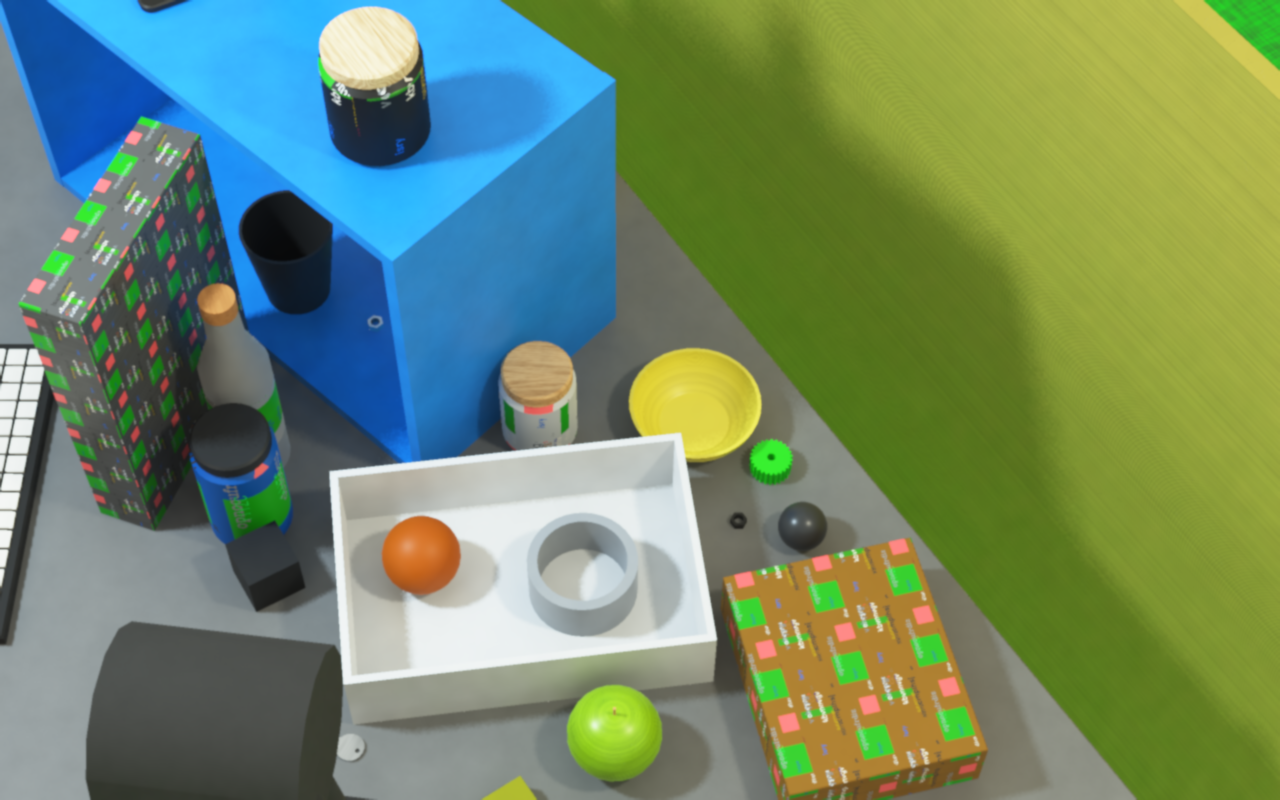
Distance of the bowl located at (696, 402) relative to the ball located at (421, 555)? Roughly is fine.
31 cm
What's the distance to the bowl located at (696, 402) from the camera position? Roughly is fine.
194 cm
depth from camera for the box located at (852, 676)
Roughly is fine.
173 cm
